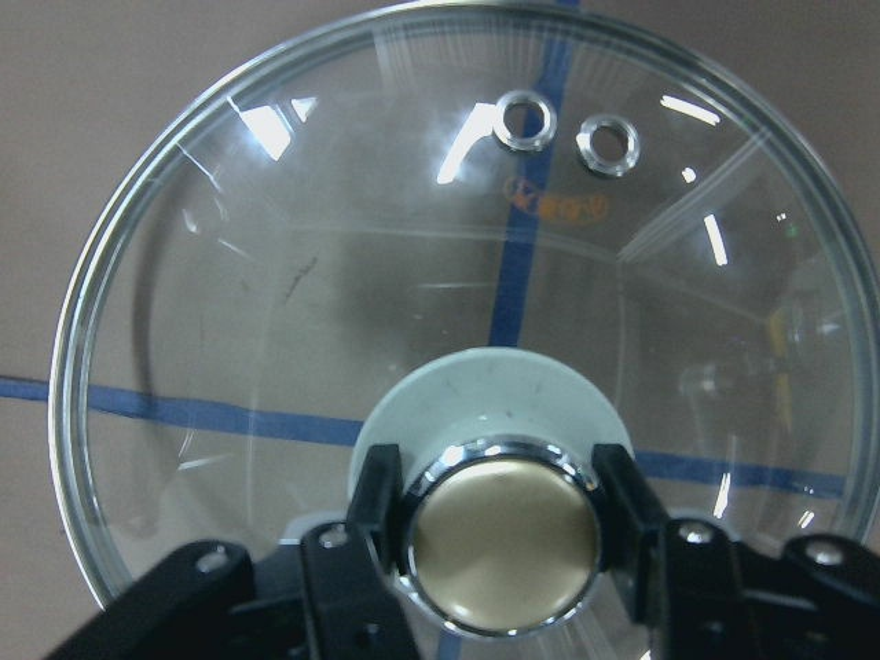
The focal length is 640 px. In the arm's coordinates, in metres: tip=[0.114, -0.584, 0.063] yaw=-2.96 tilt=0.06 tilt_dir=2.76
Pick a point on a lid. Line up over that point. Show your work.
Lid: at (420, 184)
Spot straight below the gripper: (497, 483)
Offset right in the picture ~ -0.018 m
Offset up in the picture ~ 0.071 m
Picture right, in the arm's axes = (cos(yaw), sin(yaw)) = (cos(-2.96), sin(-2.96)) = (-0.984, -0.181)
Picture up, in the arm's axes = (-sin(yaw), cos(yaw)) = (0.181, -0.984)
Move = offset right * picture right + offset up * picture up = -0.018 * (-0.984, -0.181) + 0.071 * (0.181, -0.984) = (0.031, -0.067) m
Target = tip + move = (0.114, -0.584) + (0.031, -0.067) = (0.145, -0.651) m
Distance to move = sqrt(0.031**2 + (-0.067)**2) = 0.074 m
Lined up before the move (within 0.02 m)? 0.074 >= 0.02, so no
